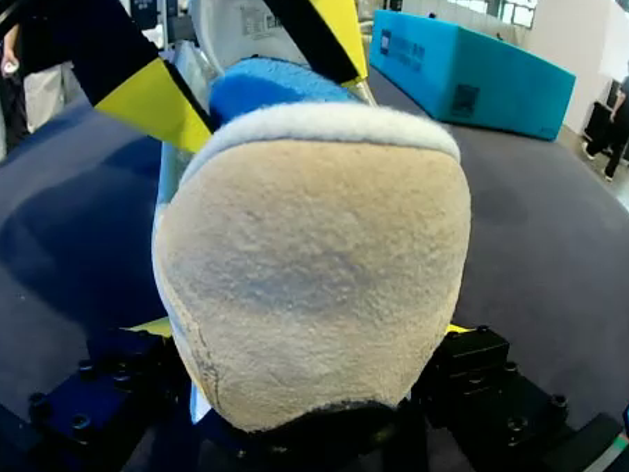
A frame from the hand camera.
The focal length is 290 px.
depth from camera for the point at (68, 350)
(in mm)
Approximately 108 mm.
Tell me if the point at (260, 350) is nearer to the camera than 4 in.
Yes.
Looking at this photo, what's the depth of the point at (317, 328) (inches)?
It's roughly 2.0 in from the lens.
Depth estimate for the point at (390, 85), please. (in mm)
Close to 469 mm.
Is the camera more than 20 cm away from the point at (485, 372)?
No.
